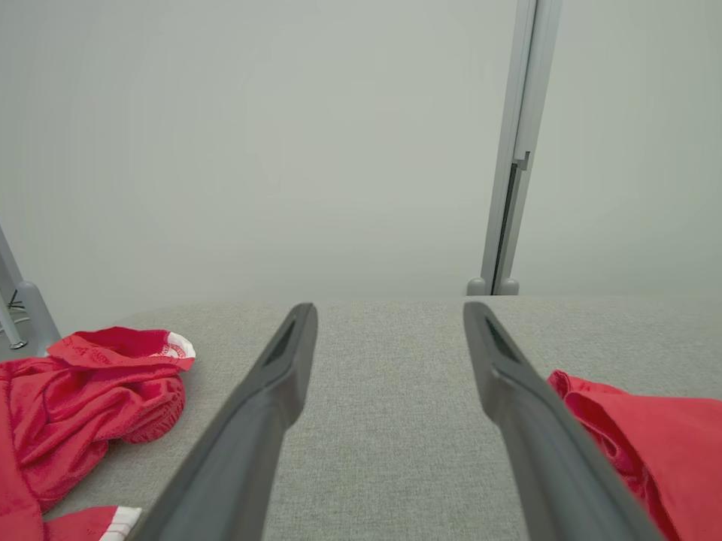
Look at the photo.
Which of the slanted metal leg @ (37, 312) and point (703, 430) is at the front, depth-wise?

Point (703, 430), by the look of it.

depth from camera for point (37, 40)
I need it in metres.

The depth is 0.637 metres.

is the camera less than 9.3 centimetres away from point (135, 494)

No.

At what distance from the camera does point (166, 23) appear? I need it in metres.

I'd say 0.622 metres.

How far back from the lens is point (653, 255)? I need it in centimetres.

The camera is 73.4 centimetres from point (653, 255).

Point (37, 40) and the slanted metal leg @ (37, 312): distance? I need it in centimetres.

It comes to 54.3 centimetres.

